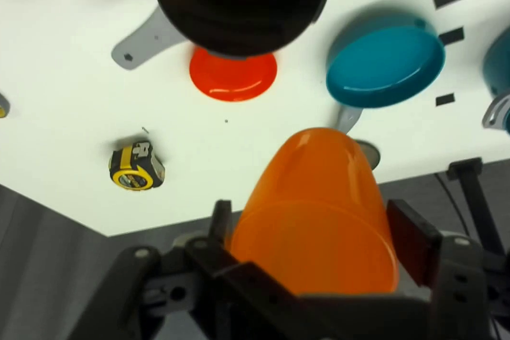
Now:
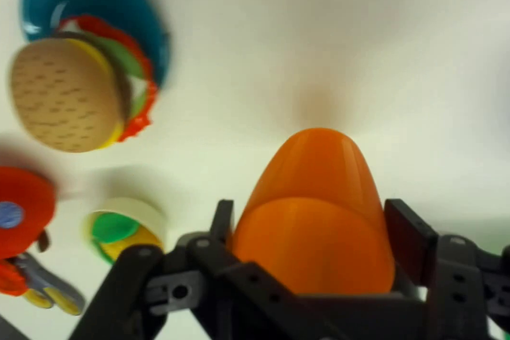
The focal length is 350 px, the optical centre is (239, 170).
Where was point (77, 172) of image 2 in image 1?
out of view
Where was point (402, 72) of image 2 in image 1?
out of view
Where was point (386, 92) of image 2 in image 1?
out of view
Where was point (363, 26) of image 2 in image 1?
out of view
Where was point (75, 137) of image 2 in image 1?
out of view
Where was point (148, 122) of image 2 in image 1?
out of view
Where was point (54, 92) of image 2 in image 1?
out of view
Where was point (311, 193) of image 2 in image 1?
moved
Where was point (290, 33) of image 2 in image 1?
out of view
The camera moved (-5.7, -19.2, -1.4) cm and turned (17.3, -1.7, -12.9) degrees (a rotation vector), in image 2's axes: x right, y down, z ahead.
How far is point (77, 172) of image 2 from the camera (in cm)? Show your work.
In image 1: out of view, so can't triangulate
Depth by eye ≈ 32.2 cm
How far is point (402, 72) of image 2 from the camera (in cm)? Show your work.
In image 1: out of view, so can't triangulate
Depth by eye ≈ 20.8 cm
